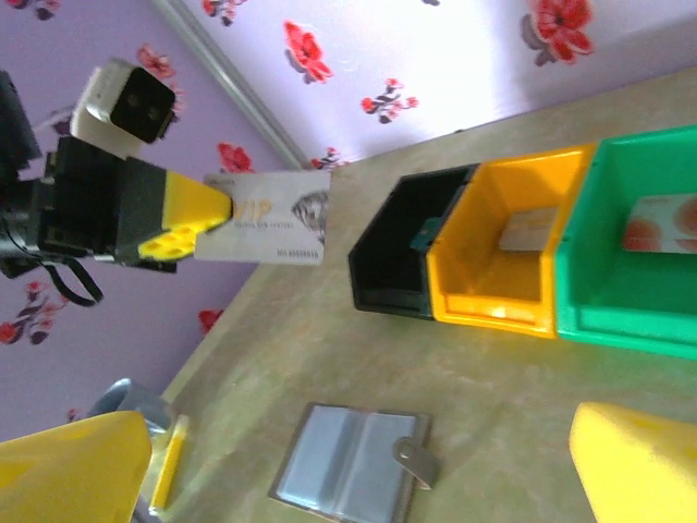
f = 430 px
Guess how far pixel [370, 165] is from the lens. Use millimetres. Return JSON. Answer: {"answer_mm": 856}
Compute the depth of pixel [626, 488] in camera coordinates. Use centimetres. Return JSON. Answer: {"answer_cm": 7.6}
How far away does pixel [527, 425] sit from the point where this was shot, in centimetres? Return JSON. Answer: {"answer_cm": 32.7}
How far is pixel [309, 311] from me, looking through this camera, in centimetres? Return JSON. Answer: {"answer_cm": 62.0}
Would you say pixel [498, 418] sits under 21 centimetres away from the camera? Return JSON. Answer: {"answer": false}
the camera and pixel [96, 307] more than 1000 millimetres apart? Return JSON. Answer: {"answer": false}
